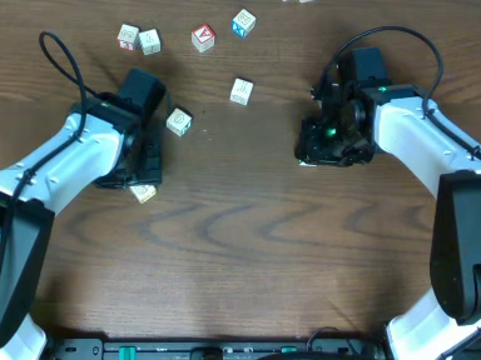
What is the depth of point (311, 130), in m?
0.836
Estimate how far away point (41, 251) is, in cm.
47.6
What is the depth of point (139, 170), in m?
0.801
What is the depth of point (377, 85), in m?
0.738
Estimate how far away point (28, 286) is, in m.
0.479
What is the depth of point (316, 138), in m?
0.836
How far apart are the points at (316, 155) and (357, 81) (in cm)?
13.3
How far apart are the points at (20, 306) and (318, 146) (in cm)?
50.3
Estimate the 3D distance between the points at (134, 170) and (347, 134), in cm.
29.3
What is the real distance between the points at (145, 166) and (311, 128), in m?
0.248
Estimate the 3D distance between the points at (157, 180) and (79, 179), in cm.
25.3
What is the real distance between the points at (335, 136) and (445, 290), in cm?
32.7
